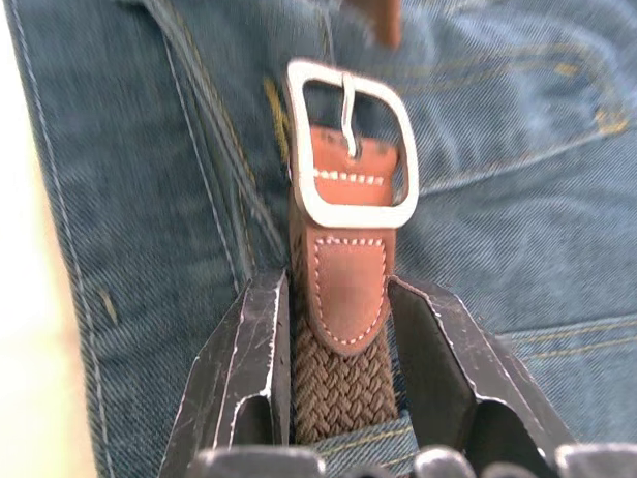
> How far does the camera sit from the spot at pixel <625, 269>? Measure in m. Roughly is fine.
I'd estimate 0.16 m.
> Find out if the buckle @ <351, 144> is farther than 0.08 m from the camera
yes
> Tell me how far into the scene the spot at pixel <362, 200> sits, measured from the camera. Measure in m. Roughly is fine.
0.11 m.
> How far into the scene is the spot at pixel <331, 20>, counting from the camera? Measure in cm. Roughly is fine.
Its depth is about 13 cm.
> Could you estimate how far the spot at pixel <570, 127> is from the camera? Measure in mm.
Close to 162 mm.
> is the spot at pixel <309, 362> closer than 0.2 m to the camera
yes
